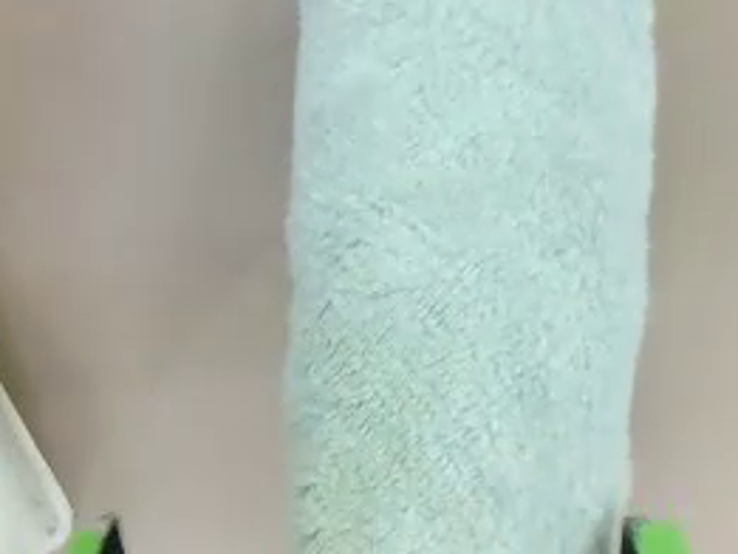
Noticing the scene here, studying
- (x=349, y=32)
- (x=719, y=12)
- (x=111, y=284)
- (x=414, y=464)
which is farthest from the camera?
(x=111, y=284)

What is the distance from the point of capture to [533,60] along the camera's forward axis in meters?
0.152

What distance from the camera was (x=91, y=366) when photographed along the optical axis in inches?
12.38

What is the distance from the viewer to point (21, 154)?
28.7cm

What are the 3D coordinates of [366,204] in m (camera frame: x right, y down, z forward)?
(0.000, -0.010, 0.144)

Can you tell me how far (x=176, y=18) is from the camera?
0.266 meters

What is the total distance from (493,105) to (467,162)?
1.0 centimetres

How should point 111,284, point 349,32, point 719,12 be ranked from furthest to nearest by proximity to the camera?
point 111,284
point 719,12
point 349,32

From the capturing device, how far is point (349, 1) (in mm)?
156

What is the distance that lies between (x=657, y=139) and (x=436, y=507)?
165mm

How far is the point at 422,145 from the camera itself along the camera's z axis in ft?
0.477

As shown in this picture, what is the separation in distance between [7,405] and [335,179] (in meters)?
0.215

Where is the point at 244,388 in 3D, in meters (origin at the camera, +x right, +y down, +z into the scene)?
(-0.038, 0.034, 0.311)

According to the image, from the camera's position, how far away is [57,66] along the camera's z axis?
275 mm

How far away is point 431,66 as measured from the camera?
150mm

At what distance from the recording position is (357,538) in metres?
0.130

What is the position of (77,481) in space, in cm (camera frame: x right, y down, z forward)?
(-9.9, 7.0, 33.5)

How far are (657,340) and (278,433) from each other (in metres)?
0.119

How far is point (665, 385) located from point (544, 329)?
0.169m

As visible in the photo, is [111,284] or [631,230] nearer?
[631,230]

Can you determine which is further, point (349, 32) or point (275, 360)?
point (275, 360)

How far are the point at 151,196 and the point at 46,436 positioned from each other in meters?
0.097

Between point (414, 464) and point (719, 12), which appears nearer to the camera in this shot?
point (414, 464)
